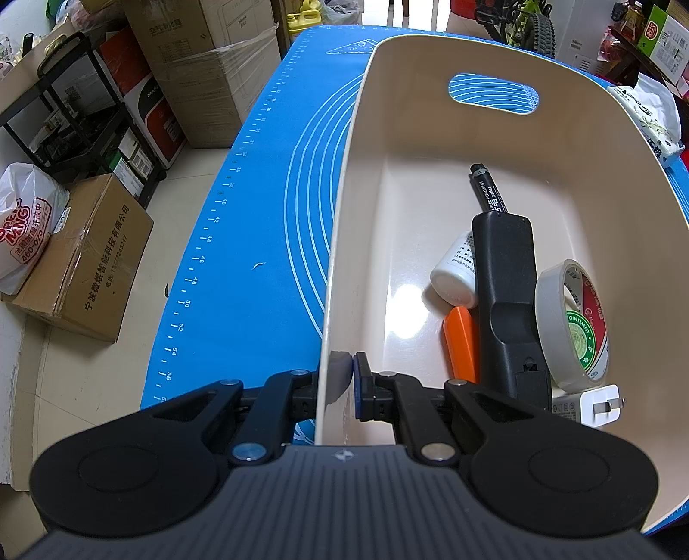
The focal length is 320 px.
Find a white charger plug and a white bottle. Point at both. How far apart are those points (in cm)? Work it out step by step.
White charger plug: at (597, 405), depth ≈ 13.4 cm
White bottle: at (454, 276), depth ≈ 18.9 cm
Offset in the image plane ≈ 10.9 cm
Depth offset = 18.9 - 13.4 = 5.5 cm
Total distance = √(offset in the image plane² + depth offset²) = √(10.9² + 5.5²) = 12.2 cm
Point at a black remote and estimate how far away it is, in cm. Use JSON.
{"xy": [508, 302], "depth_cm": 17.1}
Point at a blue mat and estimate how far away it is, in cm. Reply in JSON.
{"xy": [259, 224], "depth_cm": 25.6}
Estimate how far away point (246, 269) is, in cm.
23.9
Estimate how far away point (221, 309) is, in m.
0.227
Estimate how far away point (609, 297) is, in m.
0.187
